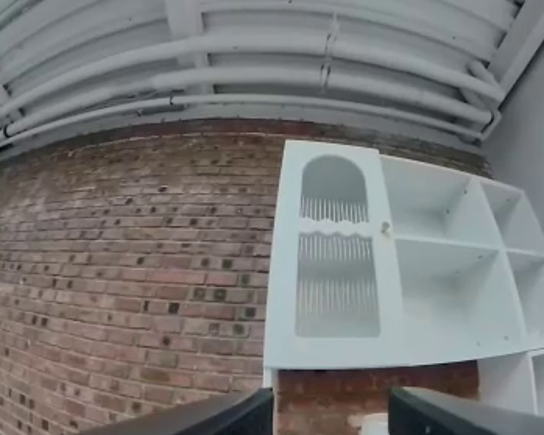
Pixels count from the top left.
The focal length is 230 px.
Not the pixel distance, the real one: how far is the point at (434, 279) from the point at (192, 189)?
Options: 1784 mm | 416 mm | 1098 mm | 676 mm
1098 mm
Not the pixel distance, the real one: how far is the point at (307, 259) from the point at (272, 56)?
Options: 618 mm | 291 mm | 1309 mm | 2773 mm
1309 mm
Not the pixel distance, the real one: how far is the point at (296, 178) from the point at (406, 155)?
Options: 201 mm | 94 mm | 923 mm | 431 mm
923 mm
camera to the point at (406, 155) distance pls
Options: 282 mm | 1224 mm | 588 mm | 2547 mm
1224 mm
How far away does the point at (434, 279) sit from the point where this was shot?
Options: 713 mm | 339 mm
713 mm
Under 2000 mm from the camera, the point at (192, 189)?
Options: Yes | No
Yes
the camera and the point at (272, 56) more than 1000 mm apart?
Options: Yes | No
Yes
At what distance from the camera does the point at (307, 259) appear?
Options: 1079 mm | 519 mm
519 mm
